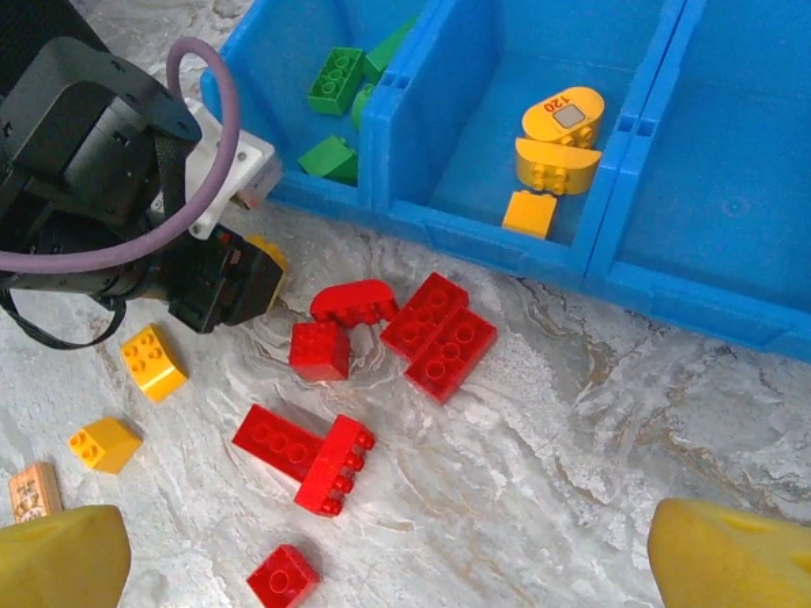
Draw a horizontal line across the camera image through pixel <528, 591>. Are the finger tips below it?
No
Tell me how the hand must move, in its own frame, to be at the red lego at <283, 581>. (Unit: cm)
Left by 6.4 centimeters, down by 21.5 centimeters and forward by 16.4 centimeters
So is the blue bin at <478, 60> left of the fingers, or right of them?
Right
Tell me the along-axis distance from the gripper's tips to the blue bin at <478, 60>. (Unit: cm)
41.7 centimeters
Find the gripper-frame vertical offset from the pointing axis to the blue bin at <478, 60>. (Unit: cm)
Up by 8.5 centimeters
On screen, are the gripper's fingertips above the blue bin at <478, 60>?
No
